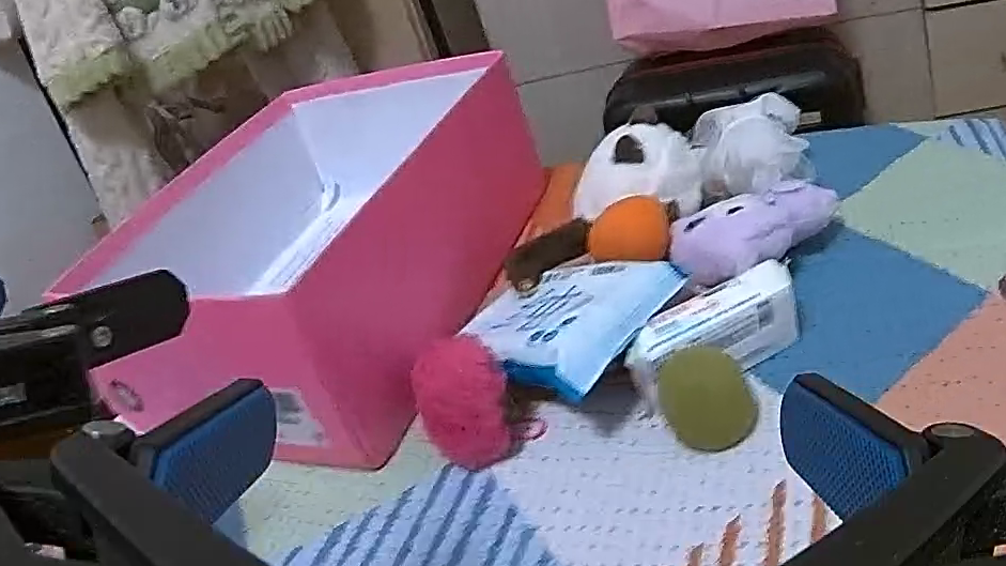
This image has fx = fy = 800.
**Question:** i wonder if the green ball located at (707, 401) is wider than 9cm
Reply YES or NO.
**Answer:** NO

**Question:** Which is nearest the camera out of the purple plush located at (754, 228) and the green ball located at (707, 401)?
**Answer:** green ball

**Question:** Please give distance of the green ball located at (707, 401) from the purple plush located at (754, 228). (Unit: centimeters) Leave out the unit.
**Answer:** 10.4

